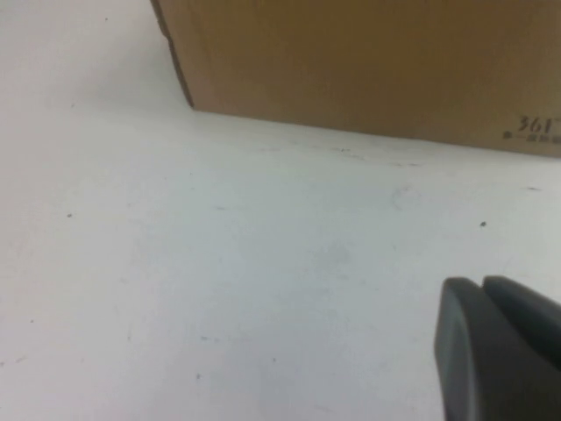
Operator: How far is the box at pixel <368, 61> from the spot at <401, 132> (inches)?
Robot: ~2.5in
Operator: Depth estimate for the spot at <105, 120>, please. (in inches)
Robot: ~20.3in
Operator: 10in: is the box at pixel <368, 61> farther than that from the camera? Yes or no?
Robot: Yes
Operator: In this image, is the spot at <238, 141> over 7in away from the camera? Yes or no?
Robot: Yes
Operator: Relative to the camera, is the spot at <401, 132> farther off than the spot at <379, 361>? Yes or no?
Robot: Yes
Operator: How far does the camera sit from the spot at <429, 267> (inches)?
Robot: ~12.7in
